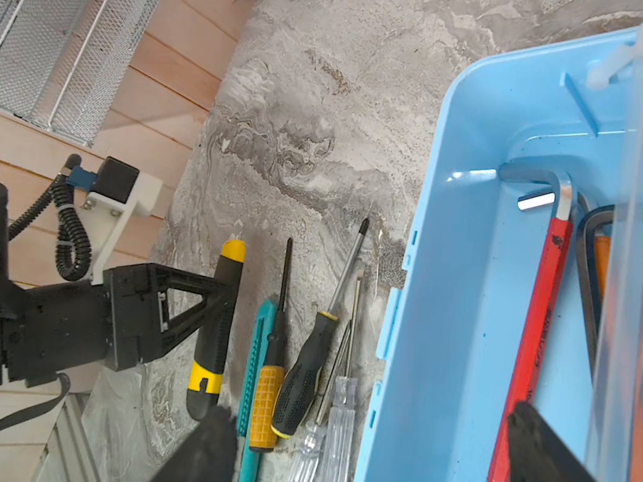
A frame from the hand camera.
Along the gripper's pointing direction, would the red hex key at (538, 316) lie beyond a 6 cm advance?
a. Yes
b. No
a
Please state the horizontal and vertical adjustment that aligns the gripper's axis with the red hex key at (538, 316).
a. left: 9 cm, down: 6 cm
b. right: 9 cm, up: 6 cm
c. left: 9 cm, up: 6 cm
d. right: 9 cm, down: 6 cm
d
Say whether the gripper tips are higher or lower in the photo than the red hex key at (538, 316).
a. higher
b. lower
b
